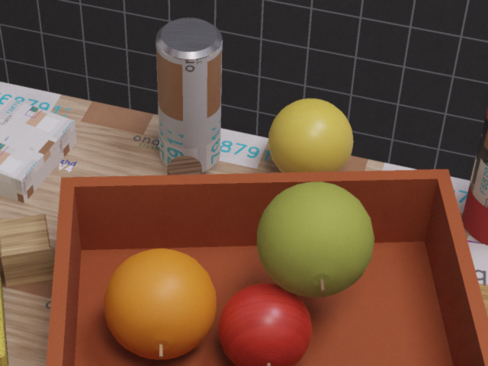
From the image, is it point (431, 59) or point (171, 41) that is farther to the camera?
point (431, 59)

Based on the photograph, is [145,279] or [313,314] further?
[313,314]

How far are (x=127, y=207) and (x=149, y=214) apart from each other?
1.8 cm

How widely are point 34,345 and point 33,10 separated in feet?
2.151

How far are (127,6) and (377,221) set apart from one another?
0.567 m

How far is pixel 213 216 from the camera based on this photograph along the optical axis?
2.943 feet

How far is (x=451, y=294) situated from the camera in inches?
33.33

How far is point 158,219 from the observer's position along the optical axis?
0.896 meters

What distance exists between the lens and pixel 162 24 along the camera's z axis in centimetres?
136.6

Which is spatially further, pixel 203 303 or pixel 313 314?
pixel 313 314

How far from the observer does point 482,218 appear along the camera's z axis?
0.921 m

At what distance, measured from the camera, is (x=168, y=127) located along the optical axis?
37.51 inches

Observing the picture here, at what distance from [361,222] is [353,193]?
102 mm

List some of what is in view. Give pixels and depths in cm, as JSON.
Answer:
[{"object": "box", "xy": [30, 147], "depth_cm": 96.7}, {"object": "ball", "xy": [310, 137], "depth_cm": 93.3}]

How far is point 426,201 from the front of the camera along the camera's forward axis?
900mm

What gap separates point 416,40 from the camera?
4.202 feet

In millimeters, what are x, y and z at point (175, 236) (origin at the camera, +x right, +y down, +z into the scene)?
(-55, 43, 911)

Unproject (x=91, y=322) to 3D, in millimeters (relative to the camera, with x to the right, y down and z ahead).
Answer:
(-115, 106, 864)
